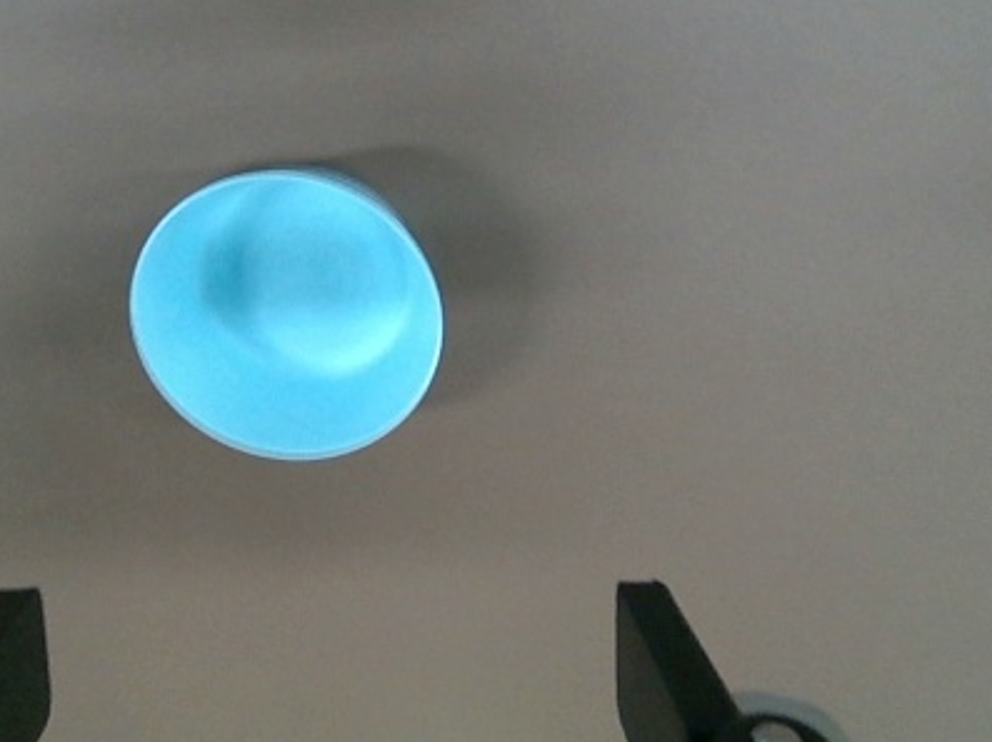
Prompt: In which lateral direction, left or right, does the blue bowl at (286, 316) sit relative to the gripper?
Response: Left.

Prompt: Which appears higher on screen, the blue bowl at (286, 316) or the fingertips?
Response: The blue bowl at (286, 316).

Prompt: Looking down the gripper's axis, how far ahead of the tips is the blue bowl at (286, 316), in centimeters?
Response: Approximately 25.2 cm.

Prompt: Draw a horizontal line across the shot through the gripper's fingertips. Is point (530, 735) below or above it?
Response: Below.

